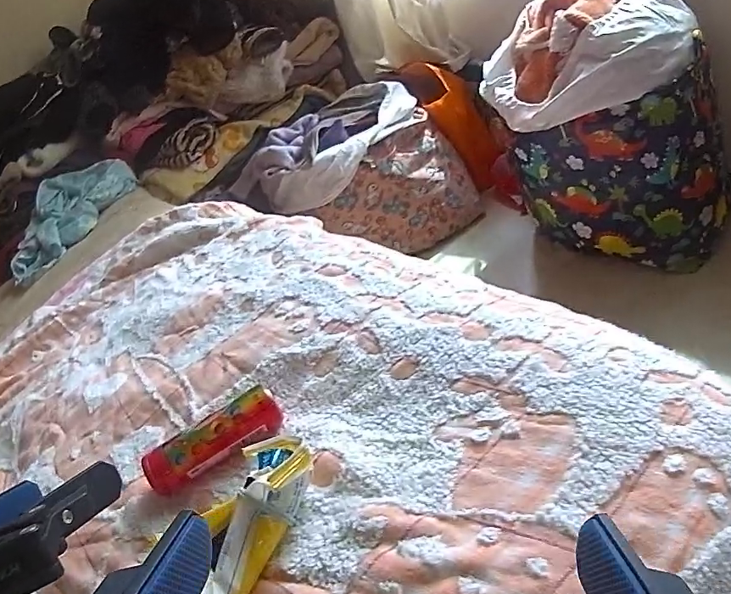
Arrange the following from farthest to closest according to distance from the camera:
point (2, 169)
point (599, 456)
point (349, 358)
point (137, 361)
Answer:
point (2, 169)
point (137, 361)
point (349, 358)
point (599, 456)

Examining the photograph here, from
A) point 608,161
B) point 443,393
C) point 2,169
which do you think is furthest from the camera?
point 2,169

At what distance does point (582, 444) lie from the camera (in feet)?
0.767

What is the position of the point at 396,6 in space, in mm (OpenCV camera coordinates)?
(82, -919, 1451)

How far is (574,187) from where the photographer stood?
1.049 metres

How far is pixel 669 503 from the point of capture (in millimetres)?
192

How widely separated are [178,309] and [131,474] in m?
0.207

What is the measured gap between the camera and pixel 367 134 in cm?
130.4

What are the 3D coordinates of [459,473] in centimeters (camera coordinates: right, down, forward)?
(4.7, 8.8, 24.9)

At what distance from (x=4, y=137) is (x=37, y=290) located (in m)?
0.828

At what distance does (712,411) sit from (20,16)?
8.505ft

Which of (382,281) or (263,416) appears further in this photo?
(382,281)

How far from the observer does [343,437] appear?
0.952 feet

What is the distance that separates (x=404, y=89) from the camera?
1415 mm

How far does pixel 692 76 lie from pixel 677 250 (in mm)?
388

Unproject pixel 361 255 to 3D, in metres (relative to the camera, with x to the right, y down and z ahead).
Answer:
(-0.003, -0.036, 0.453)

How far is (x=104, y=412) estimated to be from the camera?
39.7 cm

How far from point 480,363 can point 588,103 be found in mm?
794

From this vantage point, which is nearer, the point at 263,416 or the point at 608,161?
the point at 263,416

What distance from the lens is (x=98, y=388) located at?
17.24 inches

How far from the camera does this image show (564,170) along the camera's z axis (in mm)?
1040

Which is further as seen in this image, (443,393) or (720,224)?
(720,224)

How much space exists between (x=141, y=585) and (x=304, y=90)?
5.794ft
